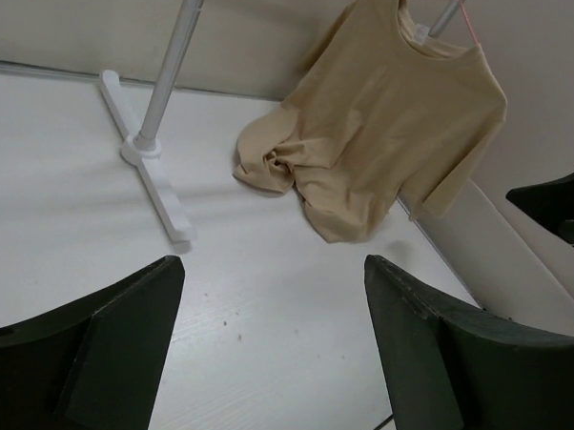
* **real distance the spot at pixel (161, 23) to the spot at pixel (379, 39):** 41.7 cm.
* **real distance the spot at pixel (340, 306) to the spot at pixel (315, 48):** 63.7 cm.
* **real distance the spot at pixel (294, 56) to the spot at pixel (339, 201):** 40.3 cm.
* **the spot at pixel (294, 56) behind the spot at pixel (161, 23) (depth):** 22.9 cm.
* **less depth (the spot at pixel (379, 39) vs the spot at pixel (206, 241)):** The spot at pixel (206, 241).
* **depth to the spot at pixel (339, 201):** 74.8 cm.
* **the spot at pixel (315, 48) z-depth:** 91.5 cm.
